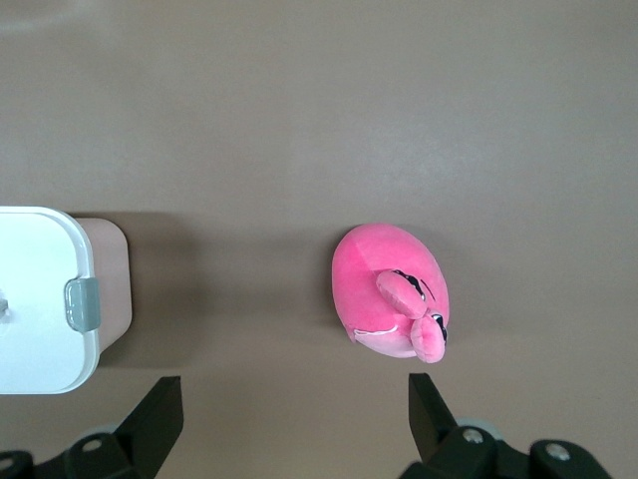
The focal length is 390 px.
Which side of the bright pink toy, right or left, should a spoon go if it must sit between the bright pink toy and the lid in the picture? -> left
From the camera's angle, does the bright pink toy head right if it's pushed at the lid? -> no
